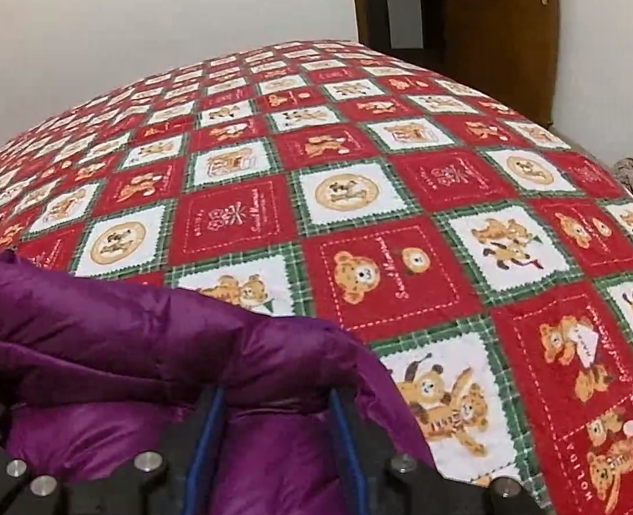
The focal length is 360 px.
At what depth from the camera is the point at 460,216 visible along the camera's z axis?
251mm

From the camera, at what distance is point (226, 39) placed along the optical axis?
1.662m

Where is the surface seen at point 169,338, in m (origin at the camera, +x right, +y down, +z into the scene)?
(-0.046, 0.025, 0.103)

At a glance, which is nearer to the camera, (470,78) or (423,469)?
(423,469)

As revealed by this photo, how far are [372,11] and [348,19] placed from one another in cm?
172.9

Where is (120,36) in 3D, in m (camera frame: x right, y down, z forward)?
(-0.980, -1.241, 1.426)

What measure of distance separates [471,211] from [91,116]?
0.885 metres

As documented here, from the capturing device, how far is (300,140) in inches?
14.55

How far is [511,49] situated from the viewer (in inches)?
65.20

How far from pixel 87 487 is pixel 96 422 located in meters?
0.035

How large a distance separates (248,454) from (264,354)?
3.3 centimetres

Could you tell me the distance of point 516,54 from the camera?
5.381ft

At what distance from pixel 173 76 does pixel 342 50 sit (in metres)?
0.473

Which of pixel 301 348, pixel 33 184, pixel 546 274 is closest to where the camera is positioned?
pixel 301 348

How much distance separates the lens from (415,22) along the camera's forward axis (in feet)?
10.816

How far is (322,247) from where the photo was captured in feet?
0.786

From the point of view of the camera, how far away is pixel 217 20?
157.6 cm

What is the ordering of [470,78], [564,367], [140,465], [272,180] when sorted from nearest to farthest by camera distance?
[140,465] < [564,367] < [272,180] < [470,78]

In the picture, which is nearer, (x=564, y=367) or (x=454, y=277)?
(x=564, y=367)

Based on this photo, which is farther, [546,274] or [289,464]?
[546,274]

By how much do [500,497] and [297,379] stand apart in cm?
7.2

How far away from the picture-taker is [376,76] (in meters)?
0.554

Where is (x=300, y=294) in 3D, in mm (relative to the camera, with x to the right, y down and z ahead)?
(-10, 22, 210)
